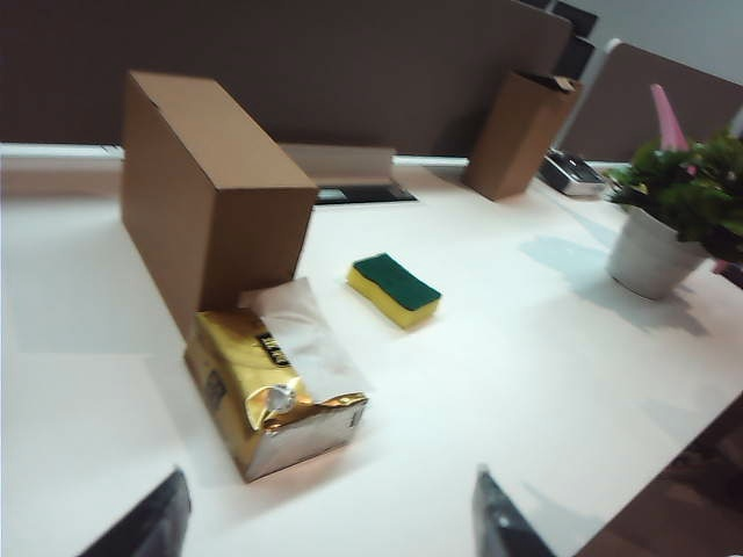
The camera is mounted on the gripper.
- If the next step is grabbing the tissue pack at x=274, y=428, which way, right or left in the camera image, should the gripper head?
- left
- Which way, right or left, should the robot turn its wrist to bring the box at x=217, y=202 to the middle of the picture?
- left
